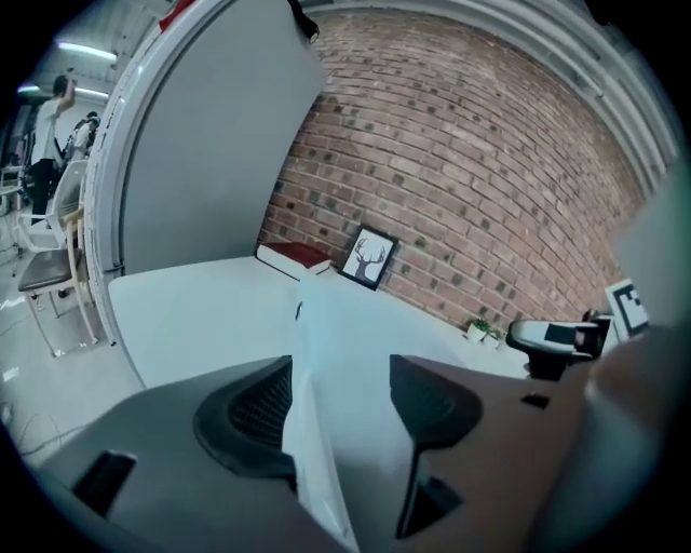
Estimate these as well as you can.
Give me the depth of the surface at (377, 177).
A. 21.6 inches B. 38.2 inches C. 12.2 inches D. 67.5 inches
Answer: A. 21.6 inches
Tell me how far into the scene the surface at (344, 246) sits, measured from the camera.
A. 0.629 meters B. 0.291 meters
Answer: A. 0.629 meters
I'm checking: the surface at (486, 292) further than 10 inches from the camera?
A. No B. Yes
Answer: B. Yes
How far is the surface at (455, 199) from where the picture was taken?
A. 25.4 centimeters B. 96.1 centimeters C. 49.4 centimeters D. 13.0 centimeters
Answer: C. 49.4 centimeters
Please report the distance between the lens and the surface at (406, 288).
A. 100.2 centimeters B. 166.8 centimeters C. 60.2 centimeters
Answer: C. 60.2 centimeters
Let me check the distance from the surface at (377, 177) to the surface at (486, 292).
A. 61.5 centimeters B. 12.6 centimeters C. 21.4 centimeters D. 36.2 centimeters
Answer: A. 61.5 centimeters
